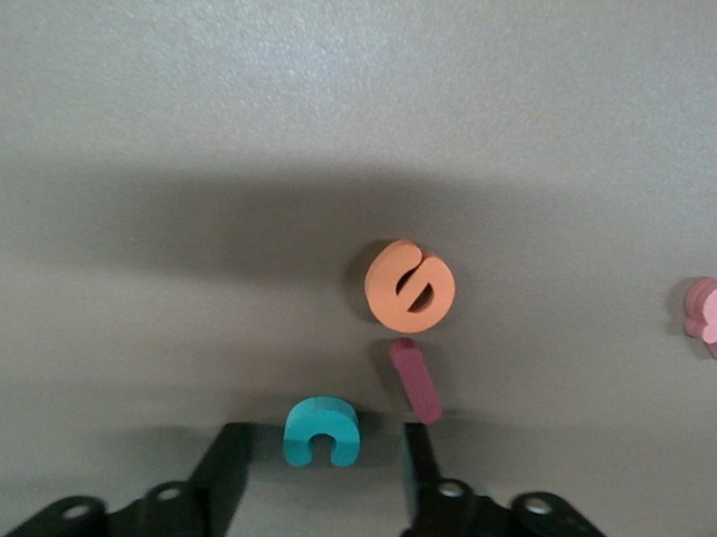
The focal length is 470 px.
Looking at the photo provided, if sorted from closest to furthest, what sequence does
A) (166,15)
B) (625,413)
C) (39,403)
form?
(166,15), (39,403), (625,413)

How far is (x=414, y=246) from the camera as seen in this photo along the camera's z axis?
0.444 ft

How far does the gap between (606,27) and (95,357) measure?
0.174 metres

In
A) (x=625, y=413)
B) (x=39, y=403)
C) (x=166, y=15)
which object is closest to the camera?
(x=166, y=15)

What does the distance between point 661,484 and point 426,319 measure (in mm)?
119

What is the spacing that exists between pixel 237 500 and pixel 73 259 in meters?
0.089

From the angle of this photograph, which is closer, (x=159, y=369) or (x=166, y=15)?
(x=166, y=15)

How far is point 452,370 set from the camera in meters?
0.153

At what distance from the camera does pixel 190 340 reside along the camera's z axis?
0.141 m

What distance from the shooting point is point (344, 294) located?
0.142 metres

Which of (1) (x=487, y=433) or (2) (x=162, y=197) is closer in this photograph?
(2) (x=162, y=197)

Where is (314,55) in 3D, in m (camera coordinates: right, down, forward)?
(-0.012, -0.056, 0.122)

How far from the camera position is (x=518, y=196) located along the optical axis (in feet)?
0.455

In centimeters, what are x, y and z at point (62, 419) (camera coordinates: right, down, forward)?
(-9.2, 4.7, 14.3)

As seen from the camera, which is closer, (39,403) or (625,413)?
(39,403)

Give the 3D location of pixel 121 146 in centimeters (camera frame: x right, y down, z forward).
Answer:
(-6.3, -3.2, 12.4)

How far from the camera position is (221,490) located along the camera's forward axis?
0.130 metres

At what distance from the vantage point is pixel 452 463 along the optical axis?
0.163 metres

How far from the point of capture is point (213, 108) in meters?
0.123

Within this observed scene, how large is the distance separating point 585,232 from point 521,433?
72 mm

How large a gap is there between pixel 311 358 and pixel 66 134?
9.2cm

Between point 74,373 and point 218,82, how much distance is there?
96 mm

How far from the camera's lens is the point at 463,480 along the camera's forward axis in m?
0.165
